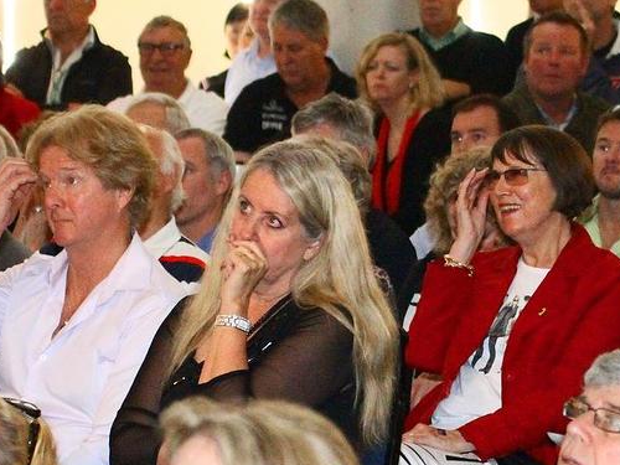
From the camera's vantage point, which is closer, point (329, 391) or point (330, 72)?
point (329, 391)

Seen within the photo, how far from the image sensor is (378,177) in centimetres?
1124

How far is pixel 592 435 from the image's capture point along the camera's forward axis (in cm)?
507

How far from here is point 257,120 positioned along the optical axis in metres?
12.5

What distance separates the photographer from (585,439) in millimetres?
5072

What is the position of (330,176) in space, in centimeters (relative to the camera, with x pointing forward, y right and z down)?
(615, 4, -11)

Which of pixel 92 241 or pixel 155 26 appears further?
pixel 155 26

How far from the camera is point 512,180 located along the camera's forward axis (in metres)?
7.73

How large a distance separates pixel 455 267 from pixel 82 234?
151cm

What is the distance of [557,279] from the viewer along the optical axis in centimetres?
744

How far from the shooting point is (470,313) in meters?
7.72

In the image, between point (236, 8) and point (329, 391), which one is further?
point (236, 8)

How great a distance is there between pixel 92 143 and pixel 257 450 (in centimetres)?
337

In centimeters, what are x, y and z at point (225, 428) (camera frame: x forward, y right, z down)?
(369, -10, 24)

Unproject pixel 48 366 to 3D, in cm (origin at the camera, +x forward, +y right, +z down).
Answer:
(668, -57, 29)

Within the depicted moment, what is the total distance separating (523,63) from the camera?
468 inches

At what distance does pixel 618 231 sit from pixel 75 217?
9.14 ft

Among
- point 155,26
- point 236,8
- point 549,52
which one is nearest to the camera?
point 549,52

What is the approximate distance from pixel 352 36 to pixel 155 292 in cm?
768

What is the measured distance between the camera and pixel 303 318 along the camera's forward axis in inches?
234

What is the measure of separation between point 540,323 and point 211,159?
2009mm

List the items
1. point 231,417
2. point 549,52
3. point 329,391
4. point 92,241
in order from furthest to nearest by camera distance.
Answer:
point 549,52, point 92,241, point 329,391, point 231,417

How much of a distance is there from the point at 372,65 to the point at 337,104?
1.35 m
